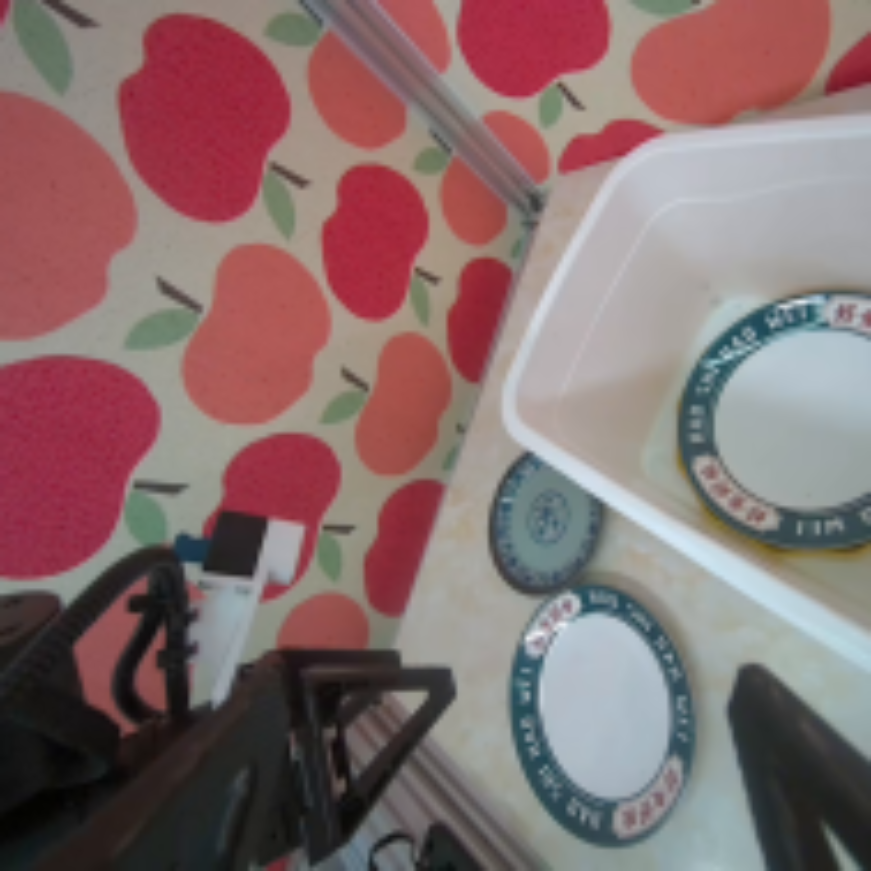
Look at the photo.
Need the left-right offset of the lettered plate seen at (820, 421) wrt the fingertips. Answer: 23.0 cm to the right.
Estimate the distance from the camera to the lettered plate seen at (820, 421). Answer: Roughly 35.1 cm.
